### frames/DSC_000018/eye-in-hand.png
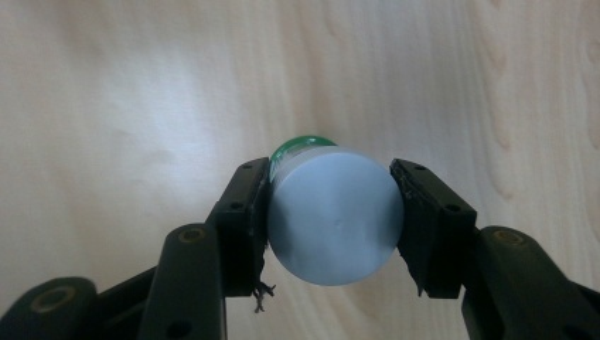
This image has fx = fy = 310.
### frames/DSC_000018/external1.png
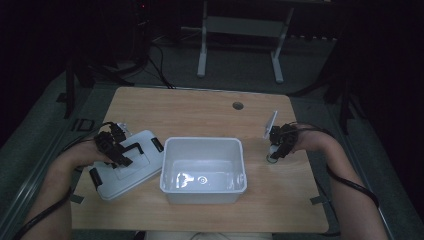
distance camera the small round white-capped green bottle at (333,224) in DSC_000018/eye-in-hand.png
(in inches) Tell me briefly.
Somewhere near 3.3 inches.
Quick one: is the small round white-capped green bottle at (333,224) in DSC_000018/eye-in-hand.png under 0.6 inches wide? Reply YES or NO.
NO
